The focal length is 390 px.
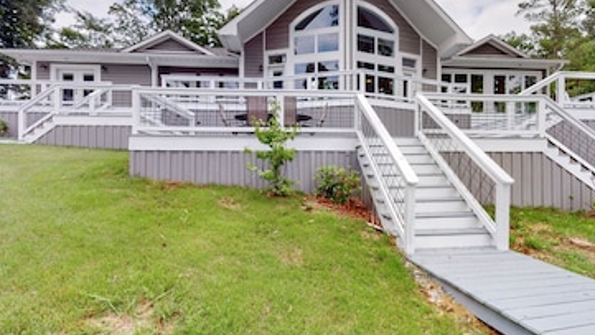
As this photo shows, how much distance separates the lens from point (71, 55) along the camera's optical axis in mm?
15669

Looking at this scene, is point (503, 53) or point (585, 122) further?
point (503, 53)

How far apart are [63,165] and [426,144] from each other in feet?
21.8

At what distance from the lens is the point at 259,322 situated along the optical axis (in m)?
2.92

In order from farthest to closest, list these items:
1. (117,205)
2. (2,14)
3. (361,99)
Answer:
(2,14) > (361,99) > (117,205)

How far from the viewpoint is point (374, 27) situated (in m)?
11.6

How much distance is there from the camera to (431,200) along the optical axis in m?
5.27

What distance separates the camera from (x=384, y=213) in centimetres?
526

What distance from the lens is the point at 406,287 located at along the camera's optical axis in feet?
12.0

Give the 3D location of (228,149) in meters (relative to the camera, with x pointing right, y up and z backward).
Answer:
(-1.16, 0.31, -6.72)

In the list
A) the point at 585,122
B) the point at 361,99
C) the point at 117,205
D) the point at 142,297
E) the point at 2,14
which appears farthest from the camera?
the point at 2,14

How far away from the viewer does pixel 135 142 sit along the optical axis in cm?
663

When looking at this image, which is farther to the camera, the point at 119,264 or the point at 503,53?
the point at 503,53

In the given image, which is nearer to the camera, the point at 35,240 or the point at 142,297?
the point at 142,297

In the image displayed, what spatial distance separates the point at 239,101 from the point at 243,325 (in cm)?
683

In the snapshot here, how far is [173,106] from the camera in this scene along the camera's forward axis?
302 inches

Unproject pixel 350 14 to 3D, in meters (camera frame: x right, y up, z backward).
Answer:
(1.51, 4.30, -10.83)

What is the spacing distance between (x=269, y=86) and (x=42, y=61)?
35.4ft

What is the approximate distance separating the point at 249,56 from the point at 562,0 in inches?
892

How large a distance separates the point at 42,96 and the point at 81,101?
1215 mm

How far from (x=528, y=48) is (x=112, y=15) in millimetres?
31189

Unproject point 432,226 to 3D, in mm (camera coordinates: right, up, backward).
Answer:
(1697, -738, -4792)

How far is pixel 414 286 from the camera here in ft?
12.2
